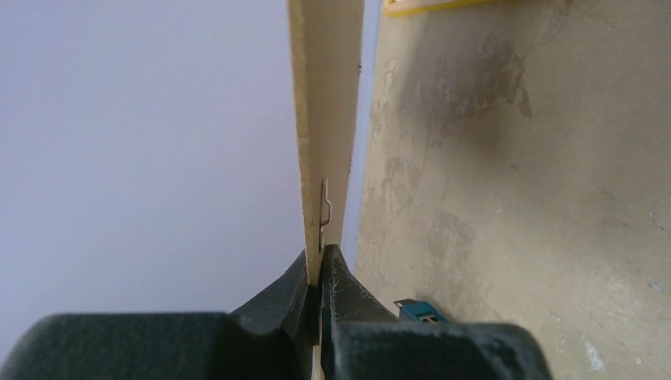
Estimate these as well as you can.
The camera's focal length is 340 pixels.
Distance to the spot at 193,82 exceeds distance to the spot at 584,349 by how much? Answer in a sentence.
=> Measured from the camera, the spot at 193,82 sits behind the spot at 584,349 by 23.8 cm.
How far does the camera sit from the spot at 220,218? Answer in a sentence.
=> The spot at 220,218 is at a depth of 61.8 cm.
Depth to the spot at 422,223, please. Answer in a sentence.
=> From the lens, the spot at 422,223 is about 51.1 cm away.
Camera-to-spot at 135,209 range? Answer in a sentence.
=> The spot at 135,209 appears at a camera distance of 54.9 cm.
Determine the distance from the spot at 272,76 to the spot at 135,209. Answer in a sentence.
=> The direct distance between the spot at 272,76 and the spot at 135,209 works out to 31.7 cm.
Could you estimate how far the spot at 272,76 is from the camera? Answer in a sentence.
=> The camera is separated from the spot at 272,76 by 58.9 cm.
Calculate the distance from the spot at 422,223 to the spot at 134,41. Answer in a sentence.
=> The 3D distance between the spot at 422,223 and the spot at 134,41 comes to 49.6 cm.
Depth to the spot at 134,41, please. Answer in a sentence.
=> Measured from the camera, the spot at 134,41 is 48.3 cm away.
